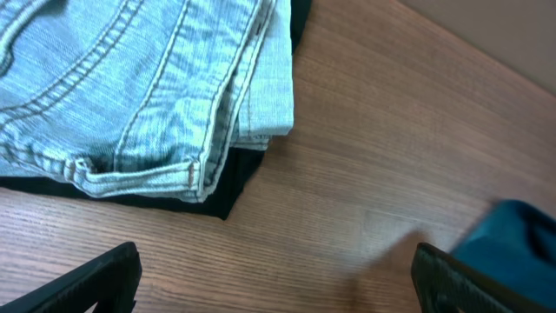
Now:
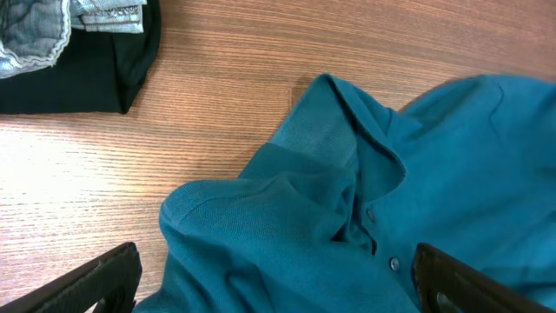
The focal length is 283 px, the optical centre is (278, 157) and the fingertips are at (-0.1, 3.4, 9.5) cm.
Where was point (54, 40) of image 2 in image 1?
[214, 165]
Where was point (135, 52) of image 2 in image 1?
[252, 165]
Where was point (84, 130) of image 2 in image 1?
[178, 226]
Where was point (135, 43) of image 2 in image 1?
[252, 157]
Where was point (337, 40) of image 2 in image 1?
[405, 170]
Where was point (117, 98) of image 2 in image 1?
[227, 205]
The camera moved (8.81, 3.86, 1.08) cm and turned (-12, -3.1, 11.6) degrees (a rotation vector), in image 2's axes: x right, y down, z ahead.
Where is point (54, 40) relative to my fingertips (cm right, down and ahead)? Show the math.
Match in image 1: (214, 165)
Lens distortion: small
Corrected for the turn = (214, 165) rotated by (12, 3.1, -11.6) degrees = (226, 117)
Shift in x = 226 - 54 = 172 px
Pixels from centre = 226 - 278 = -52 px
Depth = (focal length * move right - pixels from centre * move ahead) / shift = (283 * 8.81 - (-52) * 1.08) / 172 = (2493.23 - (-56.16)) / 172 = 2549.39 / 172 = 14.8 cm
Right of the camera: about -11.9 cm
Down from the camera: about -6.2 cm
Offset = (right, down, depth) - fingertips = (-11.9, -6.2, 14.8) - (-0.1, 3.4, 9.5) = (-11.8, -9.6, 5.3) cm
Between the fingers? no
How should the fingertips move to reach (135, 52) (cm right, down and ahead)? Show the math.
Match in image 1: (252, 165)
Lens distortion: small
Corrected for the turn = (252, 165) rotated by (12, 3.1, -11.6) degrees = (263, 109)
Shift in x = 263 - 135 = 128 px
Pixels from centre = 263 - 278 = -15 px
Depth = (focal length * move right - pixels from centre * move ahead) / shift = (283 * 8.81 - (-15) * 1.08) / 128 = (2493.23 - (-16.2)) / 128 = 2509.43 / 128 = 19.6 cm
Right of the camera = (x - centre x) * depth / focal length = (135 - 278) * 19.6 / 283 = -9.9 cm
Down from the camera = (y - centre y) * depth / focal length = (52 - 157) * 19.6 / 283 = -7.3 cm
Offset = (right, down, depth) - fingertips = (-9.9, -7.3, 19.6) - (-0.1, 3.4, 9.5) = (-9.8, -10.7, 10.1) cm
Between the fingers? no
